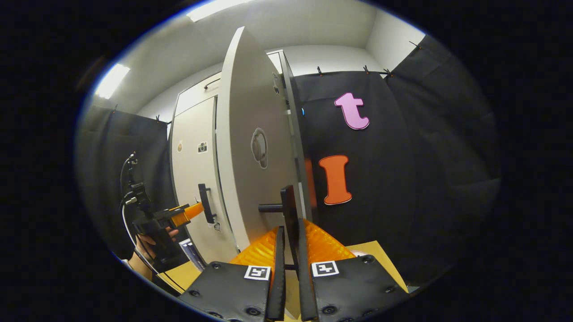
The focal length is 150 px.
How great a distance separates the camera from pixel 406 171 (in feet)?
2.123

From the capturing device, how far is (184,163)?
0.434 metres

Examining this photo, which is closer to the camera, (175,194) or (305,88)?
(175,194)

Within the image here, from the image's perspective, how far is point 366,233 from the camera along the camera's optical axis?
0.685 m

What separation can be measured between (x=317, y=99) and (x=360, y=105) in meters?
0.268

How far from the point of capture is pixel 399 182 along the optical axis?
657 millimetres

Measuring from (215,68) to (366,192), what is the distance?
87.25 inches

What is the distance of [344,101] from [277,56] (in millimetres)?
522

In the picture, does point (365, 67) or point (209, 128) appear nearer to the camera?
point (209, 128)

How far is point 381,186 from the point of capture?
68.4 cm

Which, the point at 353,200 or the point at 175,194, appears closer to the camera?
the point at 175,194

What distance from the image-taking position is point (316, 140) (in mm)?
762

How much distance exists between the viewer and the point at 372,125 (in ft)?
2.307

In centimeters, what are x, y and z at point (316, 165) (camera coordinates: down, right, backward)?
(0.7, 15.5, -76.2)

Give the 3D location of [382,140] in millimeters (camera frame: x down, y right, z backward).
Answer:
(-159, 548, -689)

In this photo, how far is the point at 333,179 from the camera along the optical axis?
0.742 m

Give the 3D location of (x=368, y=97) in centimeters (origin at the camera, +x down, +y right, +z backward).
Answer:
(-48.2, 51.6, -71.7)

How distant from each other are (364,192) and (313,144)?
41.7 cm

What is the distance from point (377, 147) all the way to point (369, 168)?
0.144 metres

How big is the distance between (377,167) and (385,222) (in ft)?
1.302

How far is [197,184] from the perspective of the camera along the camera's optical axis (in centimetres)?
41.7
